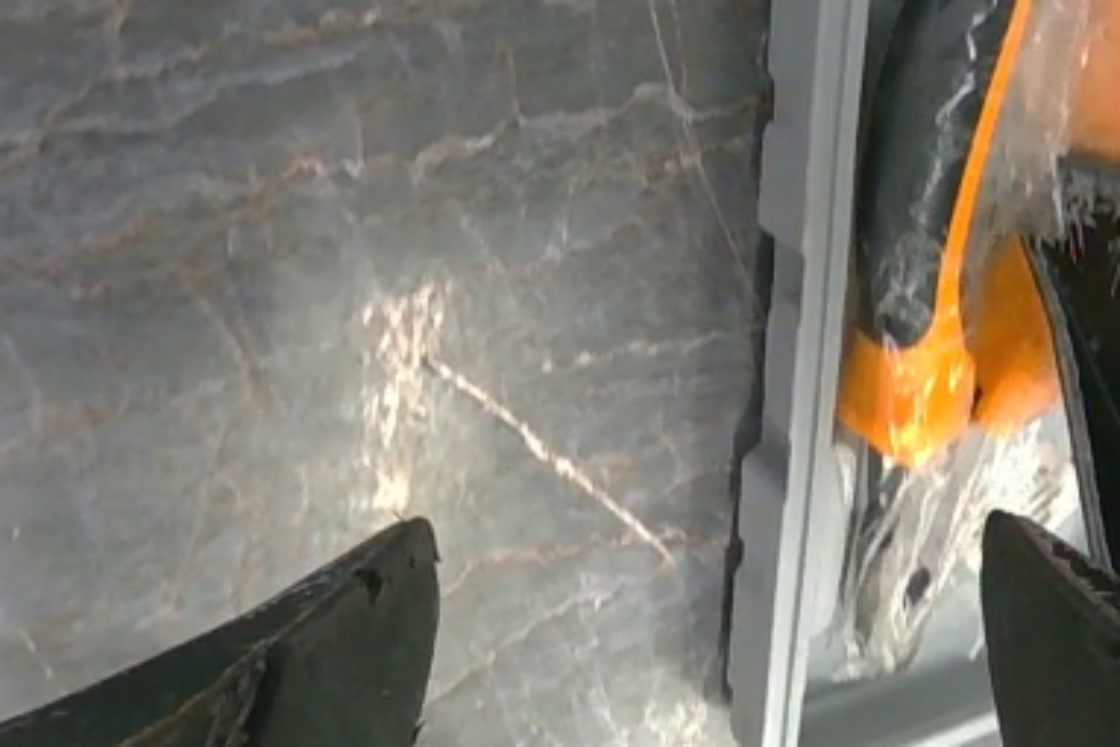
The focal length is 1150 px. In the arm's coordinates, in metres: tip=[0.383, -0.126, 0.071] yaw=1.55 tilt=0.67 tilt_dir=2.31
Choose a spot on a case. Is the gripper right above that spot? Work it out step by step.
Case: pixel (798, 282)
Where the gripper would land: (533, 394)
Error right in the picture: about 0.040 m
Error up in the picture: about 0.020 m
Picture right, in the arm's axes = (cos(yaw), sin(yaw)) = (cos(1.55), sin(1.55)) = (0.021, 1.000)
Picture up, in the arm's axes = (-sin(yaw), cos(yaw)) = (-1.000, 0.021)
Move = error right * picture right + error up * picture up = 0.040 * (0.021, 1.000) + 0.020 * (-1.000, 0.021) = (-0.019, 0.040) m
Target = tip + move = (0.383, -0.126) + (-0.019, 0.040) = (0.364, -0.086) m
Distance to move = sqrt((-0.019)^2 + 0.040^2) = 0.044 m
Lined up (within 0.02 m)? 0.044 >= 0.02, so no
